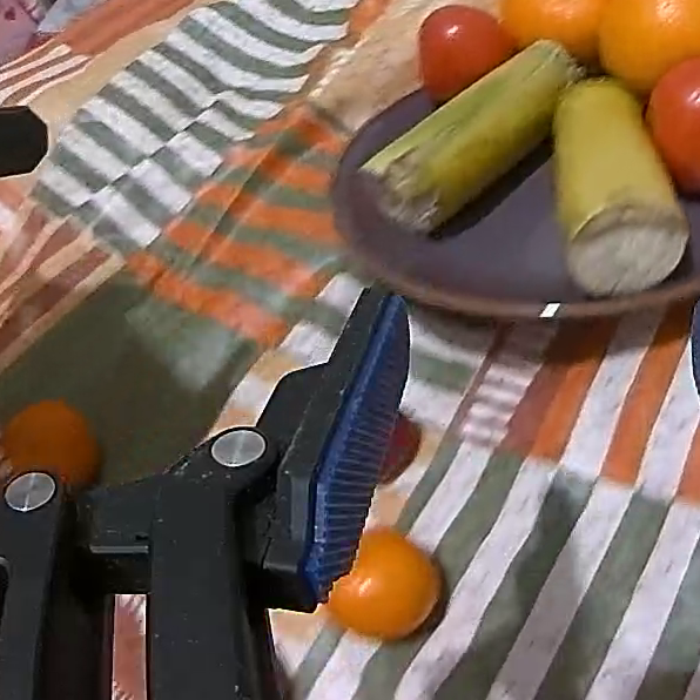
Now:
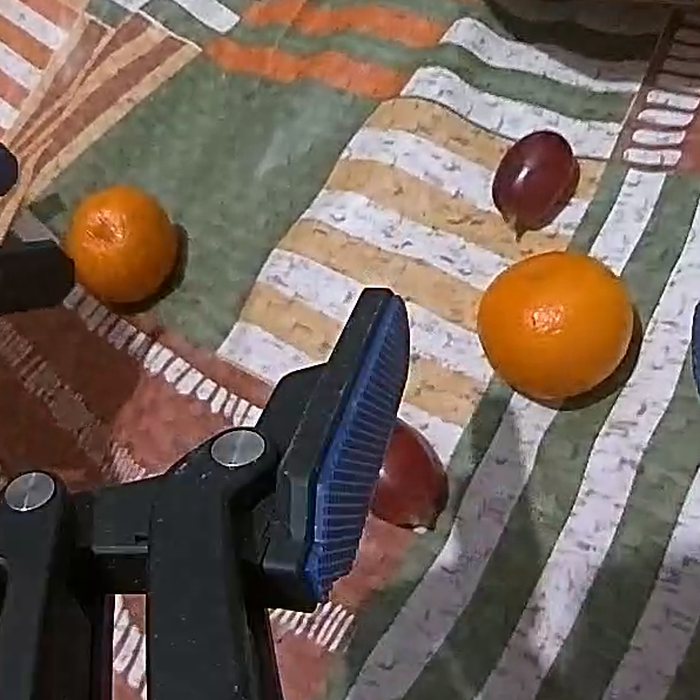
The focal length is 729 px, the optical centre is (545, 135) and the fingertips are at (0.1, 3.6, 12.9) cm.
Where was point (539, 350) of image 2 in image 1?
[356, 609]
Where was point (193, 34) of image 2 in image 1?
[118, 245]
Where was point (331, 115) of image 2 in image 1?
[225, 355]
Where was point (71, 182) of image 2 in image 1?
[11, 382]
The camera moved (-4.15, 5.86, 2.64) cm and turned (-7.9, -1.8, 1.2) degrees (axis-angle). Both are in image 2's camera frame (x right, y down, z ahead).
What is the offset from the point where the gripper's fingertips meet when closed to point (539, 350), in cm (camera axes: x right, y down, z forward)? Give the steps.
In image 1: (356, 609)
Lens distortion: too large to triangulate
Depth by eye ≈ 14.8 cm
Right of the camera = (x − centre x) × depth ÷ focal length = (539 − 545) × 14.8 ÷ 729 = -0.1 cm
Down from the camera = (y − centre y) × depth ÷ focal length = (350 − 135) × 14.8 ÷ 729 = 4.4 cm
From the fingertips = (right, down, depth) − fingertips = (-0.1, 4.4, 14.8) − (0.1, 3.6, 12.9) = (-0.2, 0.8, 1.9) cm
Between the fingers? no
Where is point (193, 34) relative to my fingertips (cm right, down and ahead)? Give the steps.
In image 1: (118, 245)
Lens distortion: too large to triangulate
Depth by eye ≈ 28.8 cm
Right of the camera ≈ -15.3 cm
Down from the camera ≈ -4.4 cm
From the fingertips = (right, down, depth) − fingertips = (-15.3, -4.4, 28.8) − (0.1, 3.6, 12.9) = (-15.4, -8.0, 15.9) cm
Between the fingers? no
